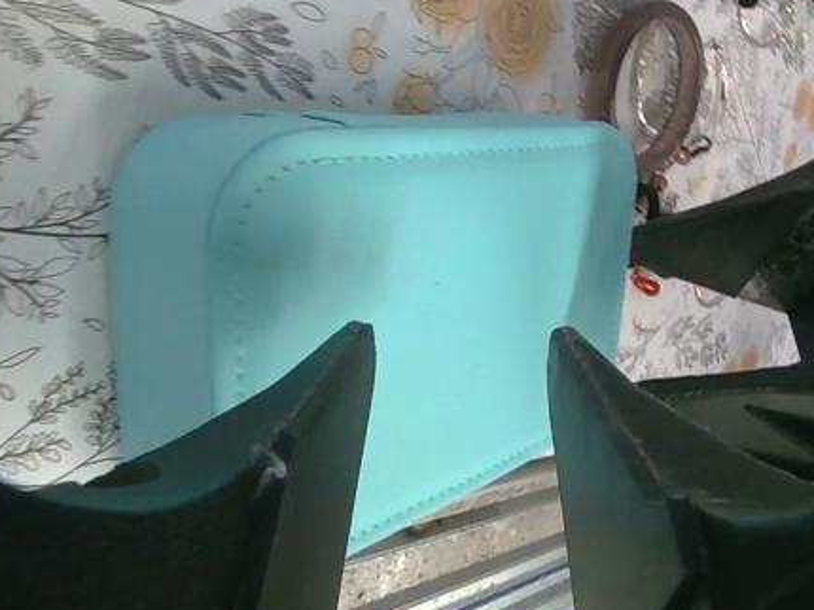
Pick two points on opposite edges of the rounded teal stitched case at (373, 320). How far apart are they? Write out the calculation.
Physical size: about 10.8 cm
Endpoints: (373, 118), (373, 540)
Size in the image = 540 - 118 = 422 px
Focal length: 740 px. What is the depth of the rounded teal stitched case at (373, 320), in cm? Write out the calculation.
Depth = focal length * physical size / size in the image = 740 * 10.8 / 422 = 18.9 cm
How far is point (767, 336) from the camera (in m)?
0.58
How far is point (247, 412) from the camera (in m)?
0.10
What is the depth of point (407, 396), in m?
0.19
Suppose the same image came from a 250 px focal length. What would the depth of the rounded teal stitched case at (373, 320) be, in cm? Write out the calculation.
Depth = focal length * physical size / size in the image = 250 * 10.8 / 422 = 6.4 cm
